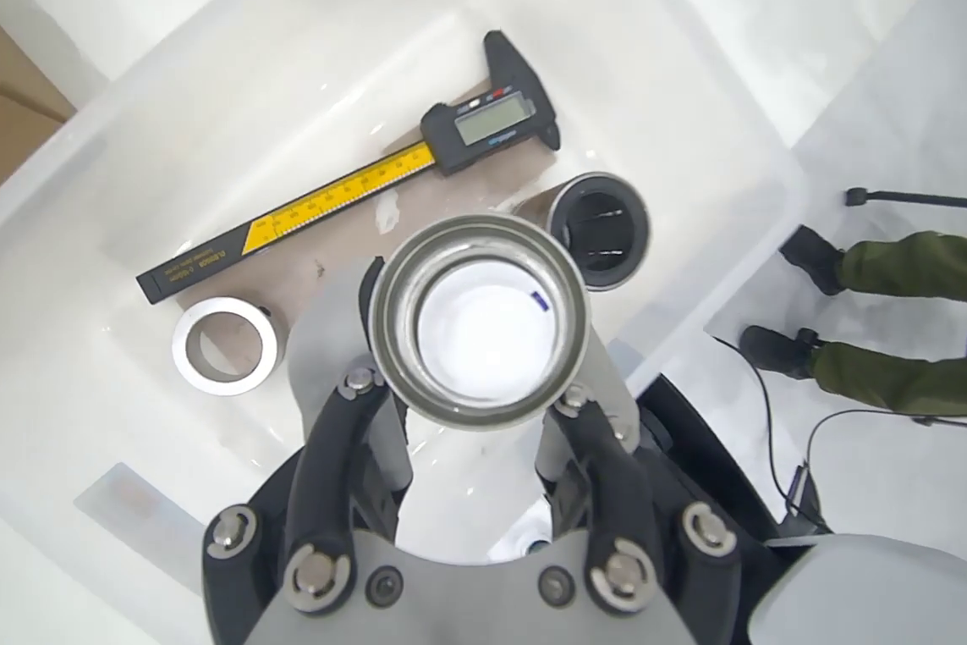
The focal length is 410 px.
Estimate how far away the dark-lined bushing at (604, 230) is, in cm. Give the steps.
Real span ≈ 5.1 cm
Edge pixels: (559, 186), (640, 266)
Apparent span = √((640 − 559)² + (266 − 186)²) = 114 px
Distance = focal length × real span ÷ apparent span = 410 × 5.1 ÷ 114 = 18.3 cm
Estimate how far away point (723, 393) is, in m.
0.73
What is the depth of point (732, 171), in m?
0.19
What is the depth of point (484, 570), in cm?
6.2
